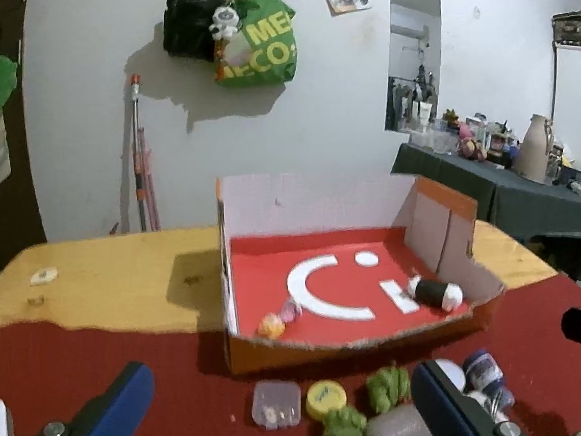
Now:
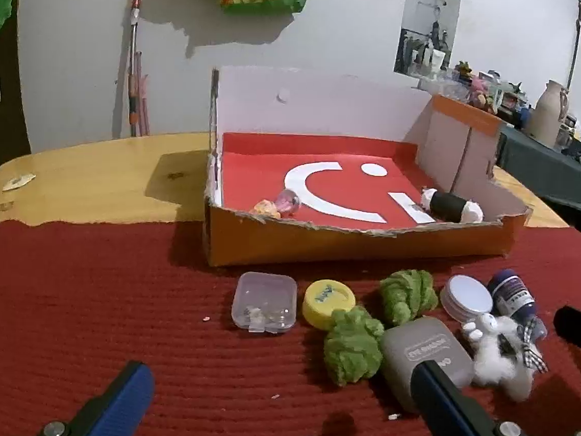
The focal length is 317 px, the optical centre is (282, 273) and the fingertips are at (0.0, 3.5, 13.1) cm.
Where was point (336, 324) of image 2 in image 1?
[330, 420]
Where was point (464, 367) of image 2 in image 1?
out of view
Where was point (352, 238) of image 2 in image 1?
[342, 349]
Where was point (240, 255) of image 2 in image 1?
[255, 365]
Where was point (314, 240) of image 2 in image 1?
[312, 354]
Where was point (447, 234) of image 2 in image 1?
[421, 335]
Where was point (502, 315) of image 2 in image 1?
[473, 390]
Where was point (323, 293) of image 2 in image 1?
[321, 394]
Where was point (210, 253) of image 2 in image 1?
[231, 364]
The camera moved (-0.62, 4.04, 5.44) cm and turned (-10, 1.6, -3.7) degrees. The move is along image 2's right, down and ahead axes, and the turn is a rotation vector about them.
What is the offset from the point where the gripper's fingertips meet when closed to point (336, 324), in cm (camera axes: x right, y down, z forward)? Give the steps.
Same point in image 1: (330, 420)
Lens distortion: too large to triangulate
Estimated depth ≈ 15.8 cm
Right of the camera = (x − centre x) × depth / focal length = (336 − 282) × 15.8 / 317 = 2.7 cm
Down from the camera = (y − centre y) × depth / focal length = (324 − 273) × 15.8 / 317 = 2.5 cm
Offset = (right, down, depth) − fingertips = (2.7, 2.5, 15.8) − (0.0, 3.5, 13.1) = (2.7, -1.0, 2.7) cm
Between the fingers? no
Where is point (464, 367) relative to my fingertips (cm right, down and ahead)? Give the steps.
Same point in image 1: out of view, so can't triangulate
Estimated depth ≈ 13.9 cm
Right of the camera ≈ 9.4 cm
Down from the camera ≈ 4.8 cm
Offset = (right, down, depth) − fingertips = (9.4, 4.8, 13.9) − (0.0, 3.5, 13.1) = (9.4, 1.3, 0.8) cm
Between the fingers? no
